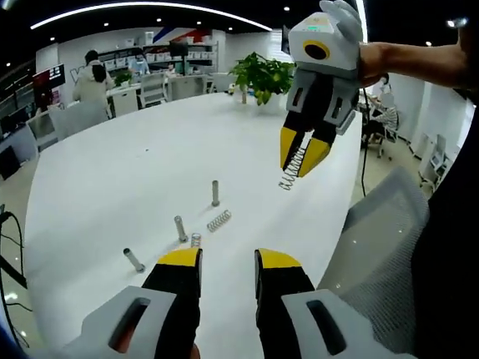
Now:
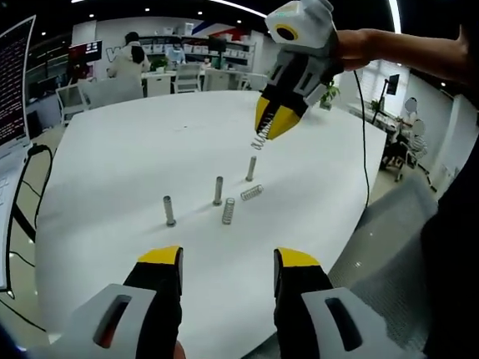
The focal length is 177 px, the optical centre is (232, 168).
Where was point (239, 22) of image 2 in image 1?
[198, 23]
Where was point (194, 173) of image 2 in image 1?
[157, 206]
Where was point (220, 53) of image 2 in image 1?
[183, 57]
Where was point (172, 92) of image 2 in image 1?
[139, 106]
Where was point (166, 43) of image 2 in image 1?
[129, 56]
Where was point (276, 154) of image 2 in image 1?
[244, 165]
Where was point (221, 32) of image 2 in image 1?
[182, 36]
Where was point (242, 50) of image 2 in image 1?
[205, 51]
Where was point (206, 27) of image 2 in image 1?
[166, 34]
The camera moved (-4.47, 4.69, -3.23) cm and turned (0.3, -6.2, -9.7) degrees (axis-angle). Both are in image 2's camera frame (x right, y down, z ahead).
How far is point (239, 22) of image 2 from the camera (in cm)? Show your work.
Same point in image 1: (198, 23)
Lens distortion: too large to triangulate
Estimated depth ≈ 490.4 cm
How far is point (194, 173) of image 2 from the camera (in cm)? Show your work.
Same point in image 1: (157, 206)
Lens distortion: too large to triangulate
Estimated depth ≈ 38.8 cm
